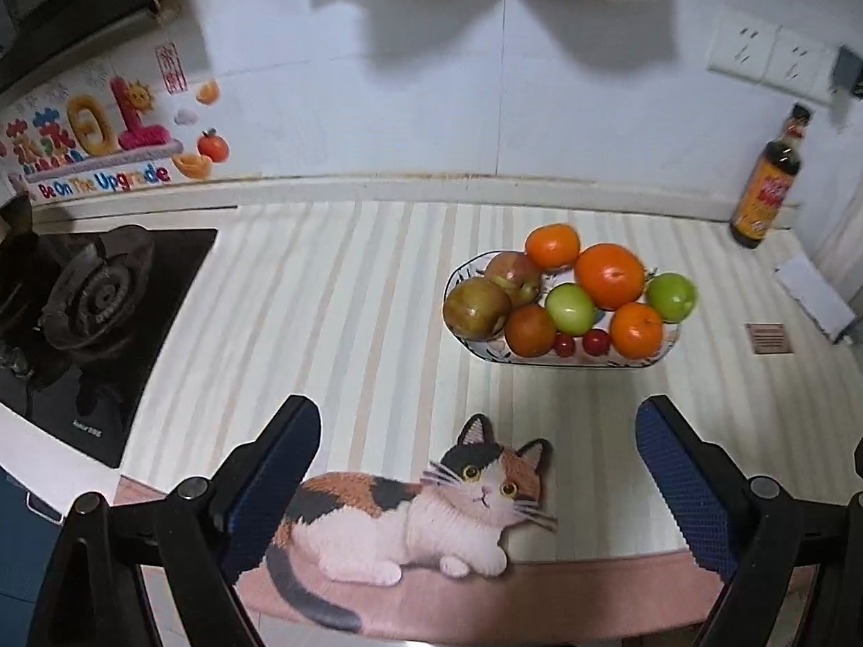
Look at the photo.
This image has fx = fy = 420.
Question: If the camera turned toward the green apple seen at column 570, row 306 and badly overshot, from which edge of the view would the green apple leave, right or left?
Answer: Left

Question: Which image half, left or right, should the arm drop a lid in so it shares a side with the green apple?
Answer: Right

